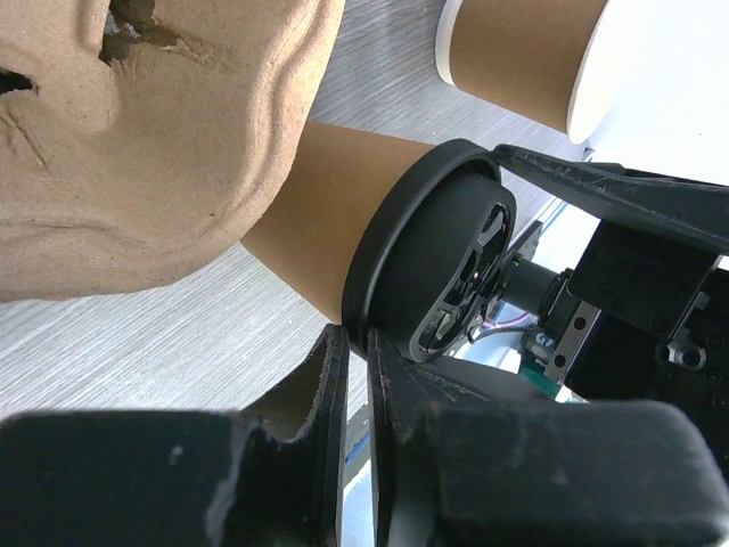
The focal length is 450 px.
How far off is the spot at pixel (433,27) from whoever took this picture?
25.6 centimetres.

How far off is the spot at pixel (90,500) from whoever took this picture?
3.0 centimetres.

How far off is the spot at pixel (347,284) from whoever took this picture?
13.7 centimetres.

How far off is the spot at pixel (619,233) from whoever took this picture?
19.0 centimetres.

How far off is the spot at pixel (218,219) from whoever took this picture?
11.0 centimetres.

